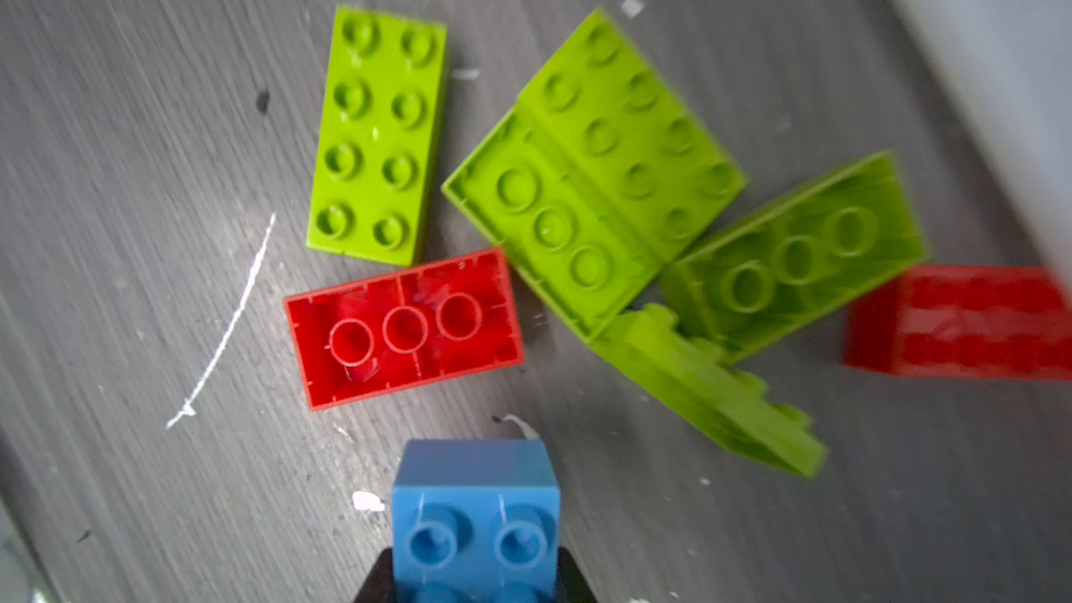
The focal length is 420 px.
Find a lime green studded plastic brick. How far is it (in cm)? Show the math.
Pixel: (386, 70)
Opposite edges: (320, 129), (436, 145)
Apparent size = sqrt((436 - 320)^2 + (145 - 129)^2) = 117 px
True size ≈ 3.3 cm
Distance = focal length * true size / apparent size = 420 * 3.3 / 117 = 11.8 cm
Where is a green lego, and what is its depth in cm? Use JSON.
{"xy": [670, 363], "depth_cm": 11.2}
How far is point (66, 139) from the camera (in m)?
0.138
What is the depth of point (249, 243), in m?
0.141
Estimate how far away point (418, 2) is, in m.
0.134
